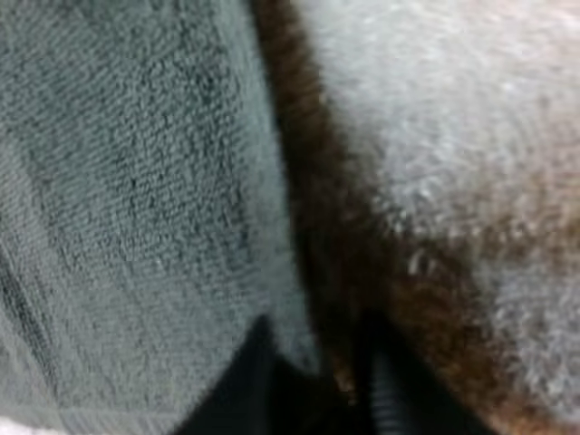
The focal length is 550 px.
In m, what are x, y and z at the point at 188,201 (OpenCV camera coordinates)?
(-0.025, -0.006, 0.130)

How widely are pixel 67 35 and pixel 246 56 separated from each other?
5.3 centimetres

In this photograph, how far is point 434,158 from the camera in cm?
9.6

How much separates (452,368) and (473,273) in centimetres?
2.3

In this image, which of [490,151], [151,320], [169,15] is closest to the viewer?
[490,151]

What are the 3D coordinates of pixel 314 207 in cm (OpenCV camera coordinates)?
(0.4, -0.4, 11.3)

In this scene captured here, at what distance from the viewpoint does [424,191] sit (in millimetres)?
99

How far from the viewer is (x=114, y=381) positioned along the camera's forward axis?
0.611ft

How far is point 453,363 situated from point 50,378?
0.542ft

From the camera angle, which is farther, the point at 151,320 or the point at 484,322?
the point at 151,320

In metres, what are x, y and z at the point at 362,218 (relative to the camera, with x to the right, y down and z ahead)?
(0.013, -0.001, 0.108)

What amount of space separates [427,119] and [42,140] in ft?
0.37

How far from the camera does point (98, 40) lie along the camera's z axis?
5.01 inches

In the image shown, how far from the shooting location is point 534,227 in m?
0.09

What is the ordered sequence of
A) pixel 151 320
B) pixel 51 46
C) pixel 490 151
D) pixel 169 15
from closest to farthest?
pixel 490 151
pixel 169 15
pixel 51 46
pixel 151 320

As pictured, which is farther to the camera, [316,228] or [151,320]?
[151,320]

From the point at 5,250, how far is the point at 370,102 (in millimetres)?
151

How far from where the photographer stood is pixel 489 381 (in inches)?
4.22

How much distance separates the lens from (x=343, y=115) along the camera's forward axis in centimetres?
10.3

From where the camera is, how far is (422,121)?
9.5cm

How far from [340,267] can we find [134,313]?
76 mm

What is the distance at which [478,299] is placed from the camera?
101 mm
